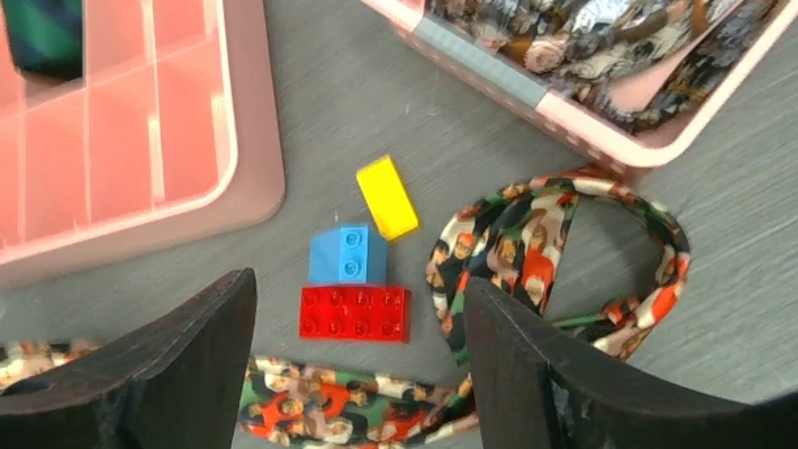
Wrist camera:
1. Does the blue block at [347, 255] measure more than 2.3 cm in width? Write 1 for yes and 0 for no.
1
2. In camera-relative terms, what left/right, up/down and forward/back movement carries the blue block at [347, 255] to the position of the red block at [355, 312]? Round it.
right: 0 cm, then down: 3 cm, then forward: 1 cm
